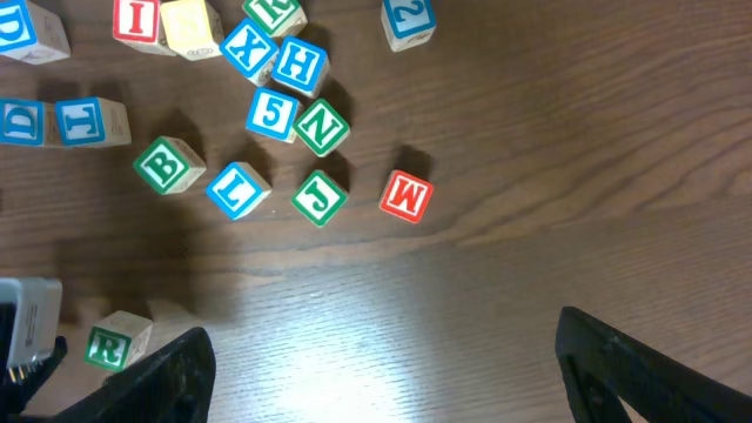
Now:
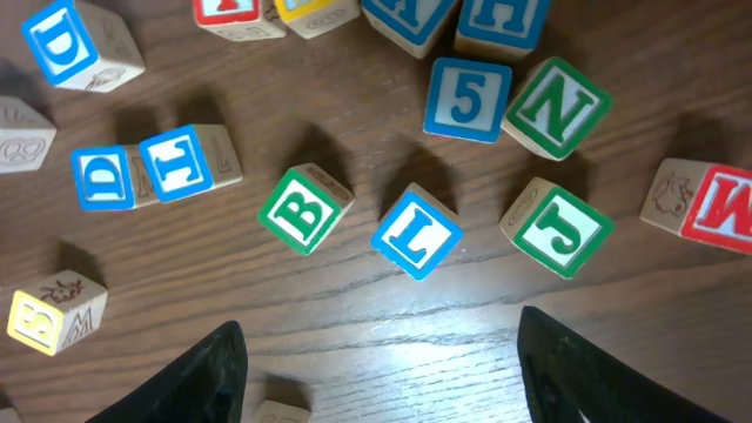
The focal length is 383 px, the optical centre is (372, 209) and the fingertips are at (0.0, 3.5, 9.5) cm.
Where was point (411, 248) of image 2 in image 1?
[230, 197]
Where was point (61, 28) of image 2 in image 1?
[12, 17]
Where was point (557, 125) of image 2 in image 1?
[319, 135]
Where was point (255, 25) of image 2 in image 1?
[153, 45]
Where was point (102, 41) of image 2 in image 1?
[42, 31]
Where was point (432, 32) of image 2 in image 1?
[258, 72]
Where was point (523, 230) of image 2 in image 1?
[296, 194]
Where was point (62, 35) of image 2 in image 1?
[12, 22]
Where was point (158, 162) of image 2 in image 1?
[67, 118]
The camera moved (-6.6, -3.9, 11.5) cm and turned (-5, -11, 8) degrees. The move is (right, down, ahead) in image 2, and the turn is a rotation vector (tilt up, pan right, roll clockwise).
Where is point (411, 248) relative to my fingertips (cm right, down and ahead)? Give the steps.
Same point in image 1: (230, 197)
Lens distortion: small
Without the rotation = (230, 197) rotated by (5, 11, -8) degrees = (306, 179)
Shift in x = 306 - 411 = -105 px
Pixels from centre = 306 - 372 = -66 px
Depth = (focal length · move right - pixels from centre · move ahead) / shift = (383 · (-6.6) - (-66) · 11.5) / (-105) = (-2527.8 - (-759)) / (-105) = -1768.8 / (-105) = 16.8 cm
Right of the camera = (x - centre x) · depth / focal length = (411 - 372) · 16.8 / 383 = 1.7 cm
Down from the camera = (y - centre y) · depth / focal length = (248 - 209) · 16.8 / 383 = 1.7 cm
Offset = (right, down, depth) - fingertips = (1.7, 1.7, 16.8) - (0.0, 3.5, 9.5) = (1.7, -1.8, 7.3) cm
Between the fingers? no
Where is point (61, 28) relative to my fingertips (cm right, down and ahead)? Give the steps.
Same point in image 1: (12, 17)
Lens distortion: small
Without the rotation = (12, 17) rotated by (5, 11, -8) degrees = (99, 48)
Shift in x = 99 - 61 = 38 px
Pixels from centre = 99 - 372 = -273 px
Depth = (focal length · move right - pixels from centre · move ahead) / shift = (383 · (-6.6) - (-273) · 11.5) / 38 = (-2527.8 - (-3139.5)) / 38 = 611.7 / 38 = 16.1 cm
Right of the camera ≈ -13.2 cm
Down from the camera ≈ -7.7 cm
Offset = (right, down, depth) - fingertips = (-13.2, -7.7, 16.1) - (0.0, 3.5, 9.5) = (-13.2, -11.2, 6.6) cm
Between the fingers? no
